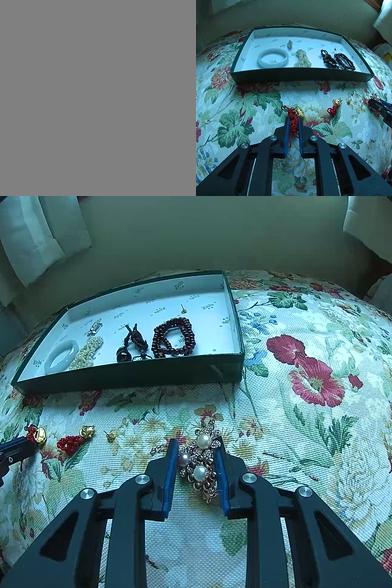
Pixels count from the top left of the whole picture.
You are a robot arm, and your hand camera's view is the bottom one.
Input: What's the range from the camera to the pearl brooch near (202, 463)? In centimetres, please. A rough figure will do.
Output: I'd estimate 11cm.
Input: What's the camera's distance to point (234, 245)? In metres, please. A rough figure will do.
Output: About 0.39m.
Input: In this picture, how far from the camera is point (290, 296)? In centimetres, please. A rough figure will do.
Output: Depth: 25cm.
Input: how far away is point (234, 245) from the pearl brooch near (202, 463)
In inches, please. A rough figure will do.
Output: Straight line: 21in.
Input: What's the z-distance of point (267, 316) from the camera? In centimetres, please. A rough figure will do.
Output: 22cm or so.
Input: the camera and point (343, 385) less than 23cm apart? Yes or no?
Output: yes
